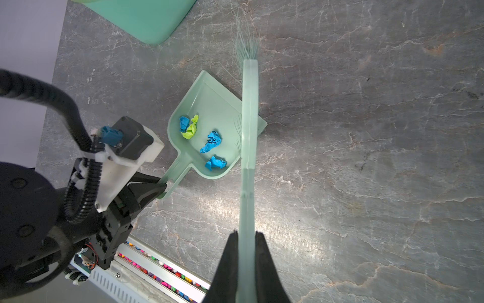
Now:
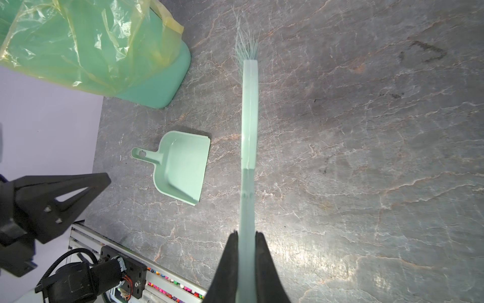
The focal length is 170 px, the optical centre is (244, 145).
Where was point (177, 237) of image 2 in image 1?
[161, 210]
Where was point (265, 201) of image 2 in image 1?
[279, 189]
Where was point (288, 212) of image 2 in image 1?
[307, 205]
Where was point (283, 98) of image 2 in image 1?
[327, 68]
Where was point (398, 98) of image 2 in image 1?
[475, 98]
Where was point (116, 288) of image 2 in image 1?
[76, 254]
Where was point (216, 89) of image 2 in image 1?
[236, 35]
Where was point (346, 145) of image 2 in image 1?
[395, 142]
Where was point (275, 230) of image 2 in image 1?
[287, 223]
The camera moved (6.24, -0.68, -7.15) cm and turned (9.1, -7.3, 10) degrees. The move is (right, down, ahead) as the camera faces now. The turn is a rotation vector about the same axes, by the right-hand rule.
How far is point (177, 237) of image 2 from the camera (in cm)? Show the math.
Same point in image 1: (161, 210)
Lens distortion: small, but non-square pixels can throw off triangulation
Depth by eye ~ 39.4 cm
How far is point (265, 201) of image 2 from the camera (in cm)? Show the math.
Same point in image 1: (279, 189)
Lens distortion: small
Without the rotation = (279, 189) rotated by (-9.1, 7.3, -10) degrees = (315, 212)
Shift in x = 315 - 265 = 50 px
Pixels from centre = 315 - 244 = 71 px
Depth = (focal length * move right - pixels from centre * move ahead) / shift = (170 * 6.24 - 71 * (-7.15)) / 50 = (1060.8 - (-507.65)) / 50 = 1568.45 / 50 = 31.4 cm
